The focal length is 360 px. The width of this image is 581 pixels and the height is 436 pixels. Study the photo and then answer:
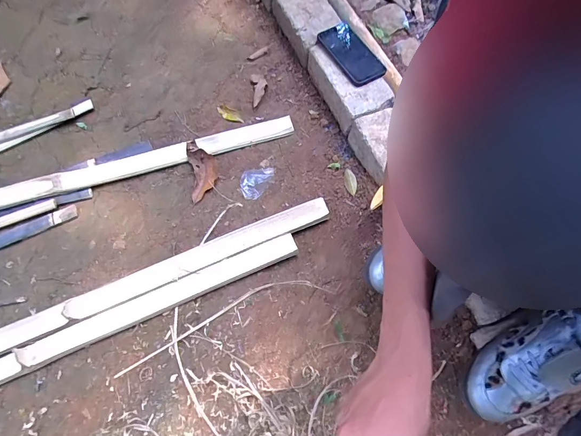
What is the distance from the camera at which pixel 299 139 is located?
0.79 m

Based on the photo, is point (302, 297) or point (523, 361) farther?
point (302, 297)

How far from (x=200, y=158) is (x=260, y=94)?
0.21 metres

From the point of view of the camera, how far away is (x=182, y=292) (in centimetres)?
61.9

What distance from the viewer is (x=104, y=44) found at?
2.915 feet

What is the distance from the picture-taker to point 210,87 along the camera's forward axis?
32.88 inches

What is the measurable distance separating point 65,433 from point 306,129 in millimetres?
707

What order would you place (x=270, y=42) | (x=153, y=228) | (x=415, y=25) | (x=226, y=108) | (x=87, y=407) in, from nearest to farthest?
1. (x=87, y=407)
2. (x=153, y=228)
3. (x=226, y=108)
4. (x=270, y=42)
5. (x=415, y=25)

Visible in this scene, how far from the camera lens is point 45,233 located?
2.199 feet

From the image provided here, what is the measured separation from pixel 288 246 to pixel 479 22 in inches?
18.11

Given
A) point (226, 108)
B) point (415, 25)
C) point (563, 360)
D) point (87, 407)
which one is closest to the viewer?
point (563, 360)

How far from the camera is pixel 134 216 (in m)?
0.70

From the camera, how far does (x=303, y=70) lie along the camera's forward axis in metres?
0.85

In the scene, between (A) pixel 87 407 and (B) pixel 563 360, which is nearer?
(B) pixel 563 360

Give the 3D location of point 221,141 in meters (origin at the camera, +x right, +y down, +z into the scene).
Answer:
(-0.149, -0.163, 0.758)

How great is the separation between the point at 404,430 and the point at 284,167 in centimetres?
53.1

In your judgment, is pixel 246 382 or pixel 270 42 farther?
pixel 270 42

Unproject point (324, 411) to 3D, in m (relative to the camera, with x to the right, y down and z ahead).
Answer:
(0.050, 0.296, 0.554)

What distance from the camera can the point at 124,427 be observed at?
1.790ft

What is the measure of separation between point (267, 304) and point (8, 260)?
0.50m

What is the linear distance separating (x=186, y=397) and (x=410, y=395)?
0.38 meters

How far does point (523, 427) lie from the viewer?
21.87 inches

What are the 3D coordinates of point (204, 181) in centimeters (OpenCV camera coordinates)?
(-17.8, -7.4, 72.9)
